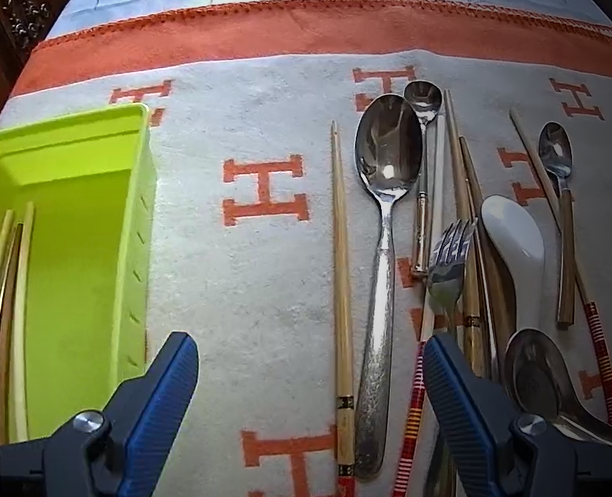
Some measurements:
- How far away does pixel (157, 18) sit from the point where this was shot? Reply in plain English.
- Judging by eye, pixel (157, 18) is 30.8 centimeters from the camera.
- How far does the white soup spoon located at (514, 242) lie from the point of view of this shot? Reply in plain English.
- Measured from the camera, the white soup spoon located at (514, 242) is 20.0 centimeters away.
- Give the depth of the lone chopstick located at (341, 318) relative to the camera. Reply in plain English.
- The lone chopstick located at (341, 318) lies at roughly 19.5 centimeters from the camera.
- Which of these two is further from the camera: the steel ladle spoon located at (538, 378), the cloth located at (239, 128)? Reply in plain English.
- As for the steel ladle spoon located at (538, 378) and the cloth located at (239, 128), the farther away is the cloth.
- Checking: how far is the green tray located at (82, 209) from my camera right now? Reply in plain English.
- The distance between the lens and the green tray located at (82, 209) is 22.0 centimeters.
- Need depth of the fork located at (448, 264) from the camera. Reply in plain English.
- Along the camera's viewing axis, the fork located at (448, 264) is 19.4 centimeters out.
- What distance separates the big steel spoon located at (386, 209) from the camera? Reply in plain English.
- The estimated depth of the big steel spoon located at (386, 209) from the camera is 22.2 centimeters.
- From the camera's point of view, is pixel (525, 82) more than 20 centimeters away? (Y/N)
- Y
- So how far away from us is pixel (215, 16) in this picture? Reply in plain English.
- Relative to the camera, pixel (215, 16) sits at a depth of 30.9 centimeters.
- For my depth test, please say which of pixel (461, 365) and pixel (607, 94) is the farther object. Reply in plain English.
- For pixel (461, 365) versus pixel (607, 94), the deeper object is pixel (607, 94).
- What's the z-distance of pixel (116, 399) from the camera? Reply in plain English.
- Pixel (116, 399) is at a depth of 8.4 centimeters.
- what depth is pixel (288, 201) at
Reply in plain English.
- From where the picture was taken, pixel (288, 201) is about 22.7 centimeters away.
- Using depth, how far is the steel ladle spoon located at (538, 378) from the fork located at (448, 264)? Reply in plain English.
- The Euclidean distance from the steel ladle spoon located at (538, 378) to the fork located at (448, 264) measures 7.2 centimeters.
